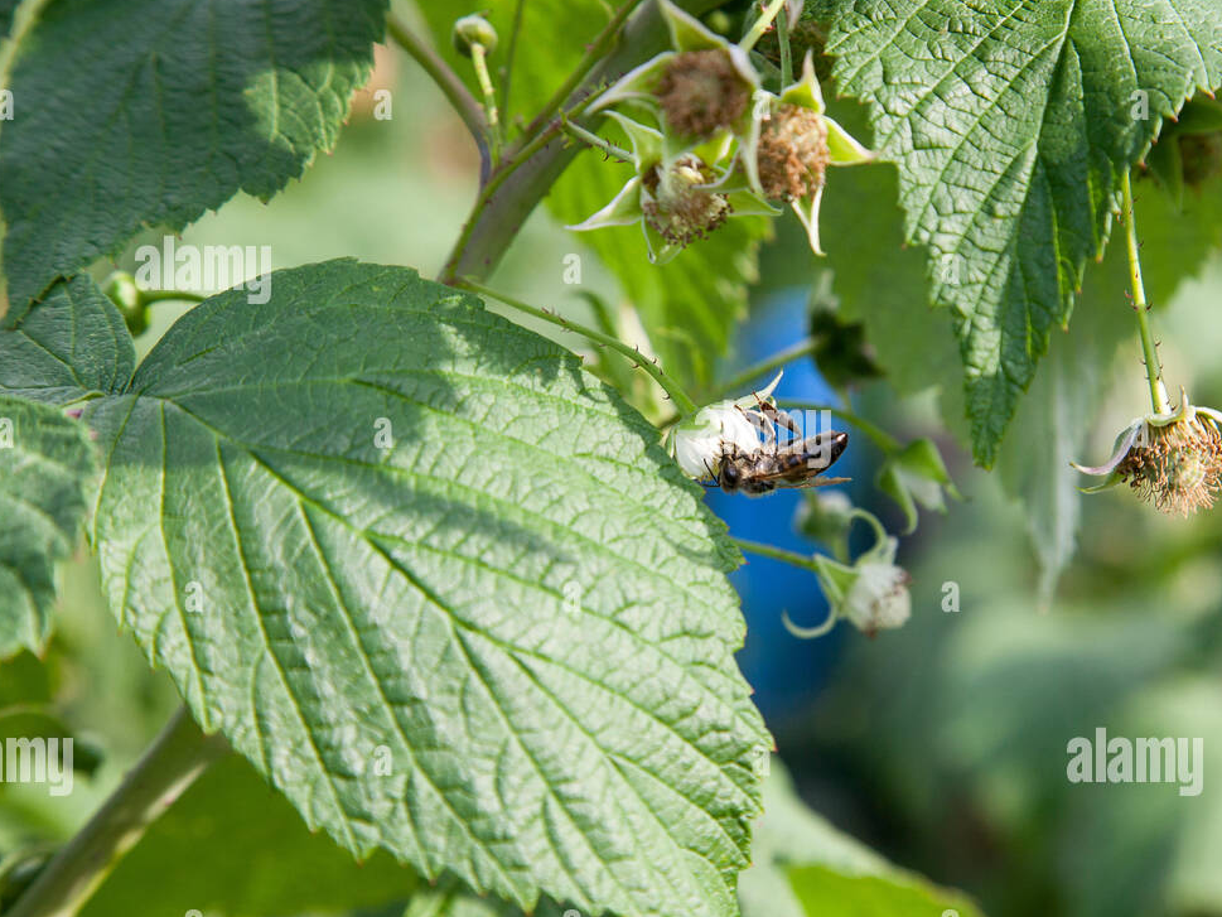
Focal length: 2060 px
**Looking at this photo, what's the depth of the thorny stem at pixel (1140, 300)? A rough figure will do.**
The depth is 21 cm.

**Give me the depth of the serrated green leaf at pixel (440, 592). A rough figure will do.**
I'd estimate 20 cm.

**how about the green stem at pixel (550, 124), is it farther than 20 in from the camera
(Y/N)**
N

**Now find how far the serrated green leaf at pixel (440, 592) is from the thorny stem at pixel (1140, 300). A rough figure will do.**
That's roughly 8 cm.

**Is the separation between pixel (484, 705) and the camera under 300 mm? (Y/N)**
Y

